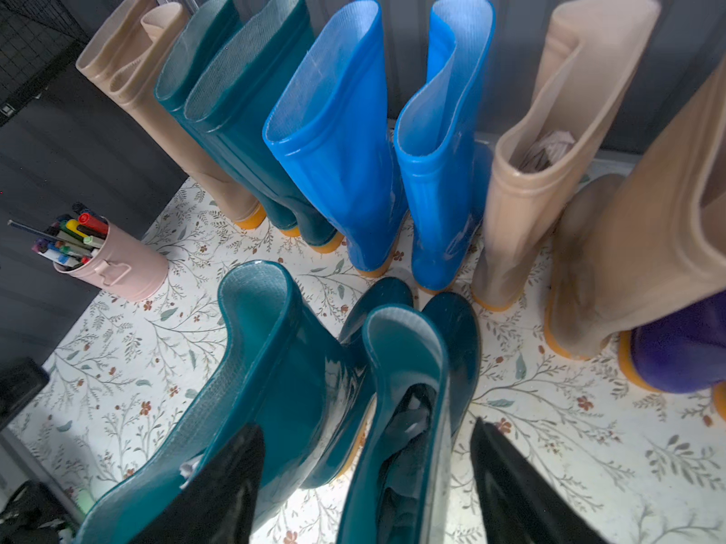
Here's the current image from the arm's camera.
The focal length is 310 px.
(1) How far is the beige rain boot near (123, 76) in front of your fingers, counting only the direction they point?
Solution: 32 centimetres.
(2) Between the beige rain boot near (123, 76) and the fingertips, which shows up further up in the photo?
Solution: The beige rain boot near (123, 76).
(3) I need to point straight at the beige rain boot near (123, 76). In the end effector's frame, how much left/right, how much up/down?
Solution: Left: 27 centimetres / up: 11 centimetres.
